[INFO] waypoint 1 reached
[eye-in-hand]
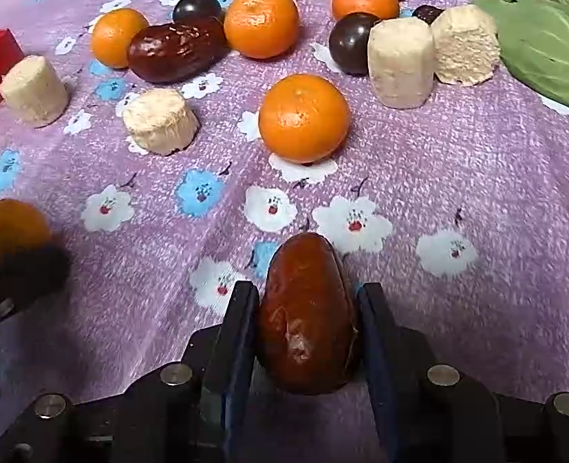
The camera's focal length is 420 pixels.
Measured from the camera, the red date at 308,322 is 10.2cm away.
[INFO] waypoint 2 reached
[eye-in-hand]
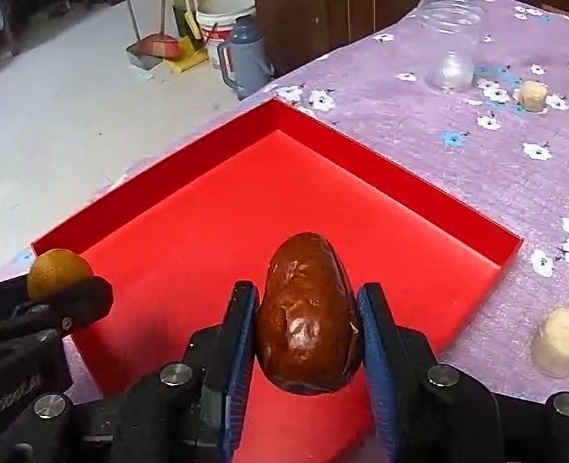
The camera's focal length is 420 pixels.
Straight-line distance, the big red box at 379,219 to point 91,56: 271.7cm.
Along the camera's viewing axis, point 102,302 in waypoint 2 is 18.0cm out.
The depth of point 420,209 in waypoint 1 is 14.6cm.
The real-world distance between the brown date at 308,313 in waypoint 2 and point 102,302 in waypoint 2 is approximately 11.9cm.
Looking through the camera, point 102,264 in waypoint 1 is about 15.4cm away.
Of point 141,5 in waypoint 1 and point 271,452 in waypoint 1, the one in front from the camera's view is point 271,452 in waypoint 1.
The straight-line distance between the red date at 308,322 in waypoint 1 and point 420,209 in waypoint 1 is 6.8cm.
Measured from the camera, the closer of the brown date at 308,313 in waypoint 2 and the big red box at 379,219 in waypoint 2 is the brown date.
